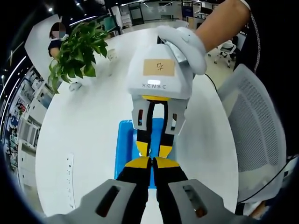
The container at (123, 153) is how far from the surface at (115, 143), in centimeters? The distance is about 5.9 cm.
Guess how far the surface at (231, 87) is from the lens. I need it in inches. Roughly 10.2 in.
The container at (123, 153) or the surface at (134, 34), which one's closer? The container at (123, 153) is closest.
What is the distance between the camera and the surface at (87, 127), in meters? Depth: 0.328 m.
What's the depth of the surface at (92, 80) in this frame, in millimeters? Somewhere near 499 mm.
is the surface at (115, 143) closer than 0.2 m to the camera No.
